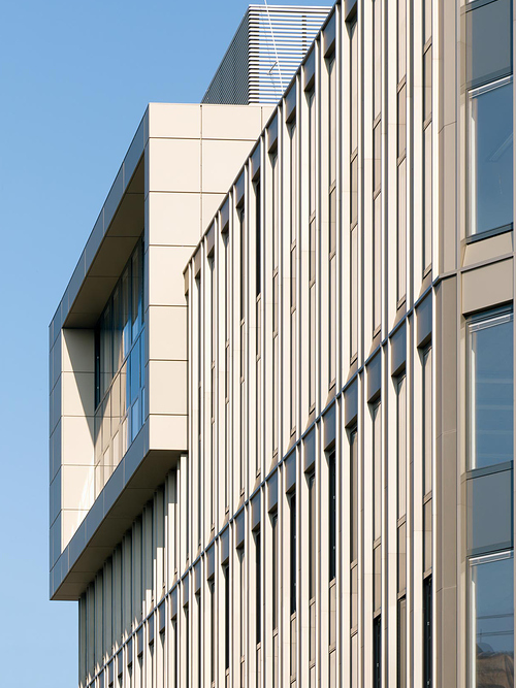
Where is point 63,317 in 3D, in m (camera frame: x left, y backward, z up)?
(5.96, -56.91, 0.82)

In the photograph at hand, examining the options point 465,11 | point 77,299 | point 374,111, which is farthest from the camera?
point 77,299

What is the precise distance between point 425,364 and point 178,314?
1964cm

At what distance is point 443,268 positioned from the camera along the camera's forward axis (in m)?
22.5

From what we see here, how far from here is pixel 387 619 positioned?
79.9ft

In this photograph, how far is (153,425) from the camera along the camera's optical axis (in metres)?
41.9

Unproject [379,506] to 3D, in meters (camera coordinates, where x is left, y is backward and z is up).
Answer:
(-1.66, -25.44, -2.23)

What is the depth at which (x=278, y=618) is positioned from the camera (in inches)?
1253

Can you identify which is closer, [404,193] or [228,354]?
[404,193]

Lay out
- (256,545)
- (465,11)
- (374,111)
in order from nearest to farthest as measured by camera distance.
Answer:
1. (465,11)
2. (374,111)
3. (256,545)

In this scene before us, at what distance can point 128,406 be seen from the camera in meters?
47.8

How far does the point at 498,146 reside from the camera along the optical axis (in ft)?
71.7

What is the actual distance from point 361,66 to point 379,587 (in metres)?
7.78

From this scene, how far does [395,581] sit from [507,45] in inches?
279

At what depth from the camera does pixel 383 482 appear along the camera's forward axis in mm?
25053

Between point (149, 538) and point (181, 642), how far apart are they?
545 cm

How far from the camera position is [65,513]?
5657cm

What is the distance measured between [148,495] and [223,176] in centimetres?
907

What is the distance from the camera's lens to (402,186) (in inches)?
986

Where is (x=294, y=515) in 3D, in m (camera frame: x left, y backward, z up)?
(-0.63, -31.86, -2.94)

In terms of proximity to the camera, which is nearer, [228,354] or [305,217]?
[305,217]

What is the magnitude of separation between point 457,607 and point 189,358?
21.3m

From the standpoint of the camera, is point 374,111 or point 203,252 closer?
point 374,111
